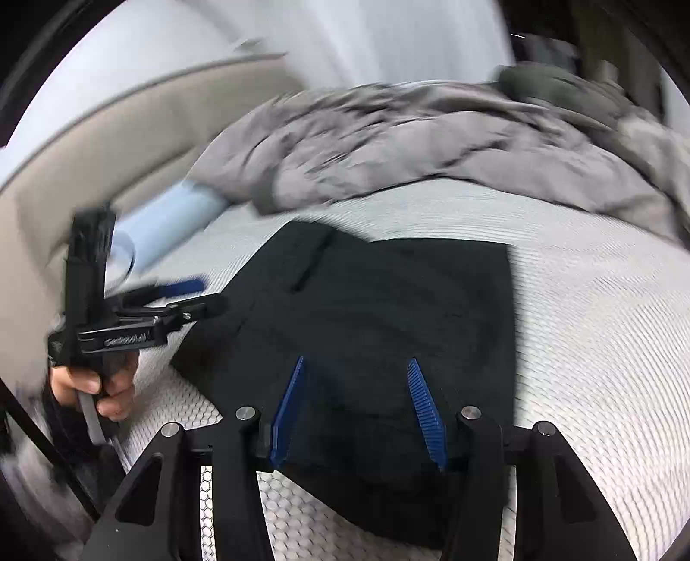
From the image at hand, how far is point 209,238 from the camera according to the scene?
2.066 feet

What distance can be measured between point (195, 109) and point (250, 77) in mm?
437

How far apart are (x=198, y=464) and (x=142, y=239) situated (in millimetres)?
834

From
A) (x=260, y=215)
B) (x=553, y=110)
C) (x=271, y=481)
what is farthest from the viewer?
(x=260, y=215)

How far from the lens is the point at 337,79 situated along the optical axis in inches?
53.89

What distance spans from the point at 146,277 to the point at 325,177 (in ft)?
1.80

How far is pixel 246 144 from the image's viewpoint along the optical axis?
720 millimetres

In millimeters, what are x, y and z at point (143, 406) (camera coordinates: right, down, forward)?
(-250, 127, 217)

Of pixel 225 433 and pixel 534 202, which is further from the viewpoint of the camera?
pixel 534 202

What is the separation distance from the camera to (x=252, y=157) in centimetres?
69.7

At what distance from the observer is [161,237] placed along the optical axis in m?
0.62

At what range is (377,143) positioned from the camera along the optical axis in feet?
1.86

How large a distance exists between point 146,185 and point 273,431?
1.28 meters

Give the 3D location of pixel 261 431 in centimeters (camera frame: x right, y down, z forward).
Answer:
(-2.9, 4.0, 7.0)

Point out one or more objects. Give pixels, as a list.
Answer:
- folded black fabric pants [388,311]
- white honeycomb-patterned bed [604,345]

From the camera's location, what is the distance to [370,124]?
25.88 inches

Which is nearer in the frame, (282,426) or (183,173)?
(282,426)

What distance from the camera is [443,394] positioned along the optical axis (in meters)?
0.09
